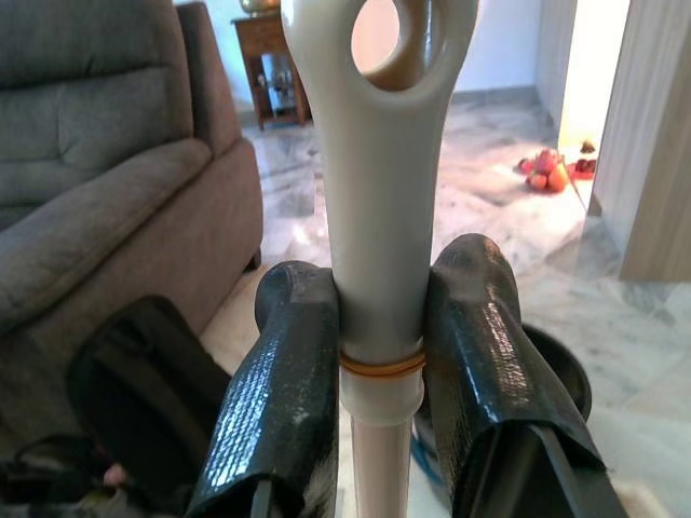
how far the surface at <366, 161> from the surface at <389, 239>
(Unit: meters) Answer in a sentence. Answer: The distance separating the surface at <366, 161> and the surface at <389, 239> is roughly 0.016 meters.
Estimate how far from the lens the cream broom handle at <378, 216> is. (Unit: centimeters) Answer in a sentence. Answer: Measured from the camera, the cream broom handle at <378, 216> is 7.7 centimeters away.
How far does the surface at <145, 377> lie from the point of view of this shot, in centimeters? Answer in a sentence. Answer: In this image, the depth of the surface at <145, 377> is roughly 82.5 centimeters.
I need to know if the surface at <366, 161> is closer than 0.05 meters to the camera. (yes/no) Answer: No
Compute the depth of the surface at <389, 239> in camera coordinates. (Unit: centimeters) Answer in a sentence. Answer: The range from the camera to the surface at <389, 239> is 8.0 centimeters.
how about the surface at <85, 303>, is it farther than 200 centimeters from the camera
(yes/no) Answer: No
